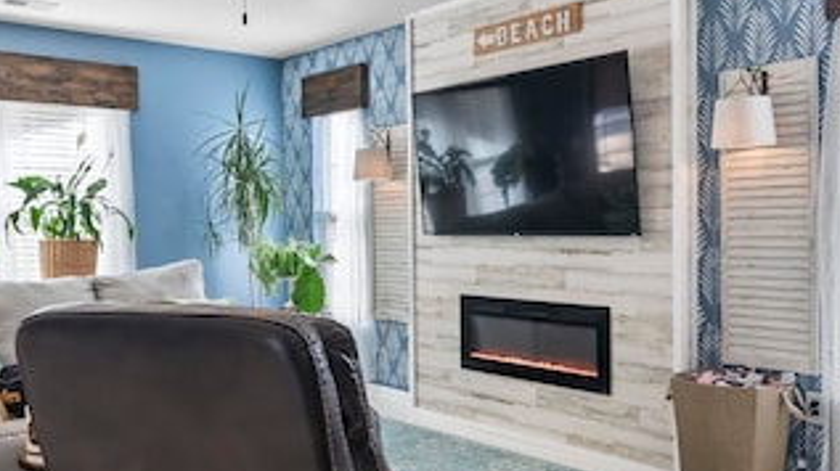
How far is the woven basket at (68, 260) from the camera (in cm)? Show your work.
Edges: (38, 258), (99, 258)
Real size ≈ 35.2 cm
Size in pixels = 99 - 38 = 61 px
Focal length ≈ 830 px
Distance = focal length × real size / size in pixels = 830 × 35.2 / 61 = 479.0 cm
